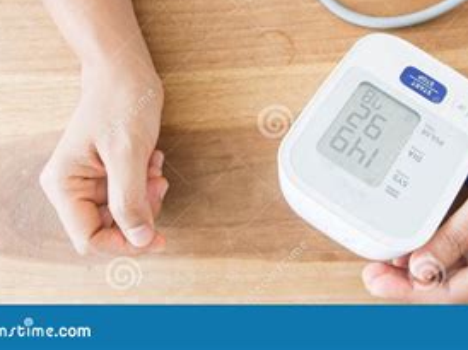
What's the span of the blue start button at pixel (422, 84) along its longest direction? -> Taking its longest dimension, the blue start button at pixel (422, 84) measures about 3cm.
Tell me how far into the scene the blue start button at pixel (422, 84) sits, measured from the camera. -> The distance between the lens and the blue start button at pixel (422, 84) is 73cm.
